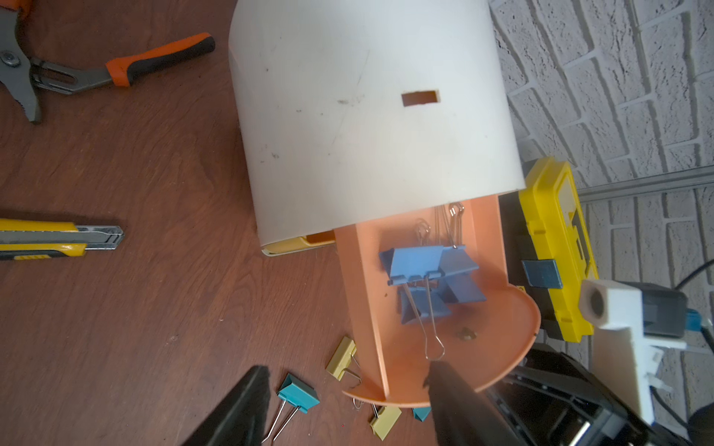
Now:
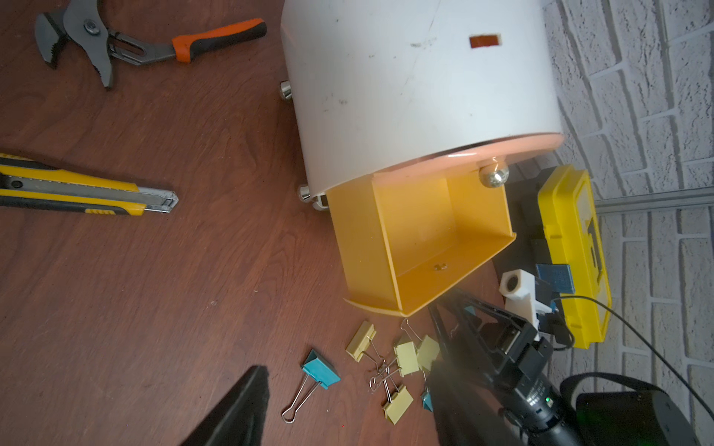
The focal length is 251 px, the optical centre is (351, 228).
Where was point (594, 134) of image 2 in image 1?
[573, 124]
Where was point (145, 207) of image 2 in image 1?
[86, 247]
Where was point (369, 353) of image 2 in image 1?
[351, 369]
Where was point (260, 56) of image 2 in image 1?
[212, 71]
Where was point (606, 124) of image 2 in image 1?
[584, 113]
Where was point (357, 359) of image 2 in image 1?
[338, 378]
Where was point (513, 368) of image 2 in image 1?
moved
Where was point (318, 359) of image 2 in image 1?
[294, 384]
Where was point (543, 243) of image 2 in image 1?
[527, 239]
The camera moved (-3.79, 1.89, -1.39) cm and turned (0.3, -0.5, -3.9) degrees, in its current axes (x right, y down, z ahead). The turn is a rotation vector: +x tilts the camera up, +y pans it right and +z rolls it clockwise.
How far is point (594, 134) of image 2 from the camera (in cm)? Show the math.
Same point in image 1: (573, 124)
Lens distortion: small
Corrected for the turn = (573, 124) rotated by (-0.3, 0.5, 3.9) degrees = (583, 140)
Shift in x = 583 - 594 = -11 px
Pixels from centre = 583 - 351 = 232 px
Depth = (focal length · move right - pixels from centre · move ahead) / shift = (251 · (-3.79) - 232 · (-1.39)) / (-11) = (-951.29 - (-322.48)) / (-11) = -628.81 / (-11) = 57.2 cm
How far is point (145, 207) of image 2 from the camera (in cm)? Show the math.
Same point in image 1: (86, 247)
Lens distortion: small
Corrected for the turn = (86, 247) rotated by (-0.3, 0.5, 3.9) degrees = (90, 230)
Shift in x = 90 - 145 = -55 px
Pixels from centre = 90 - 351 = -261 px
Depth = (focal length · move right - pixels from centre · move ahead) / shift = (251 · (-3.79) - (-261) · (-1.39)) / (-55) = (-951.29 - 362.79) / (-55) = -1314.08 / (-55) = 23.9 cm
